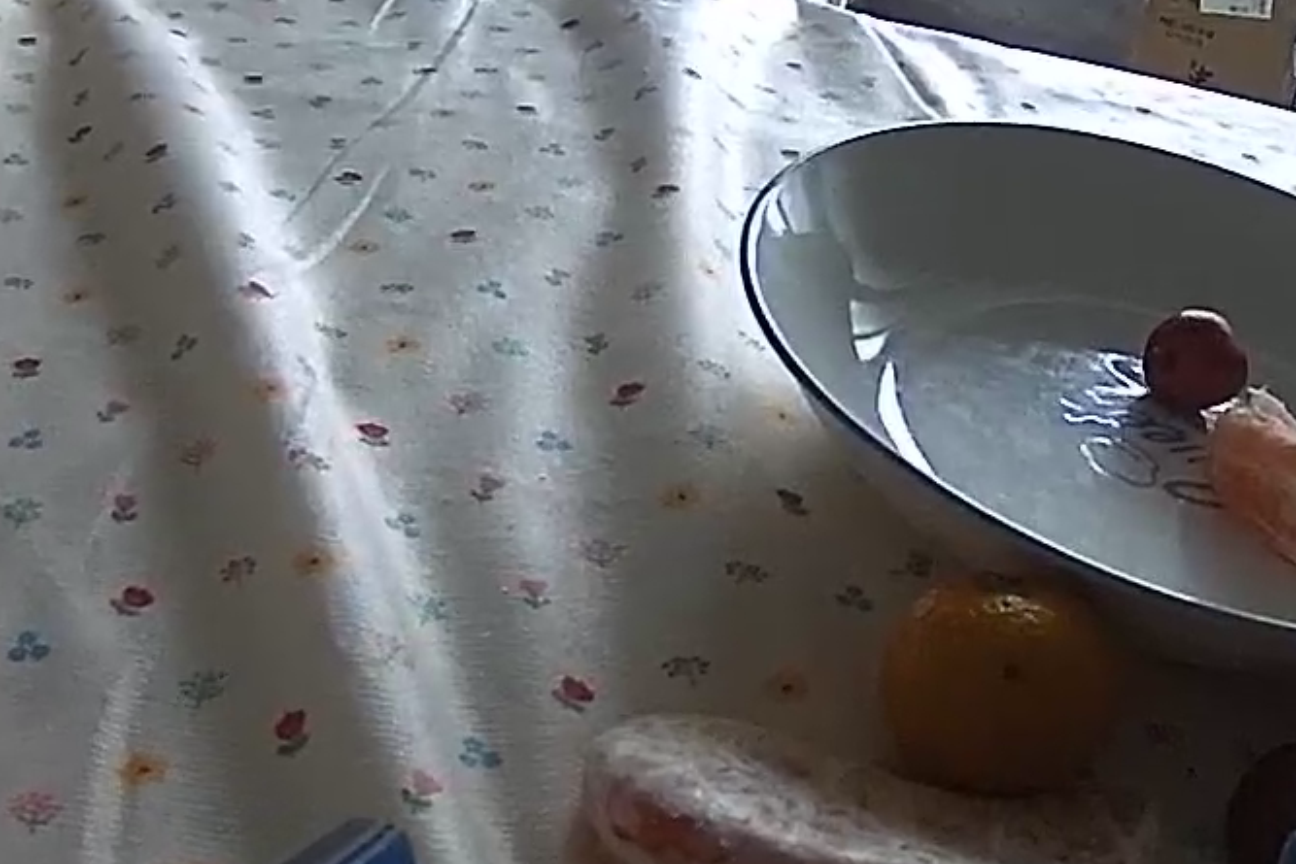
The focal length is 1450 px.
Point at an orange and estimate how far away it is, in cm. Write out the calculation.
Location: (991, 672)
Edges: (881, 686), (1120, 686)
Span in the image = 1120 - 881 = 239 px
Actual span: about 3.7 cm
Distance from the camera = focal length * actual span / span in the image = 1450 * 3.7 / 239 = 22.4 cm
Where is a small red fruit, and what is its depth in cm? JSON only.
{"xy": [1197, 365], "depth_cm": 33.0}
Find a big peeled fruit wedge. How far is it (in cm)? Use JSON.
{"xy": [776, 847], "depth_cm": 19.1}
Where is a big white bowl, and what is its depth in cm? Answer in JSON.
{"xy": [960, 296], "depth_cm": 34.9}
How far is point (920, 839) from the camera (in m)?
0.203
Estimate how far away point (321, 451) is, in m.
0.255
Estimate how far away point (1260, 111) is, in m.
0.570
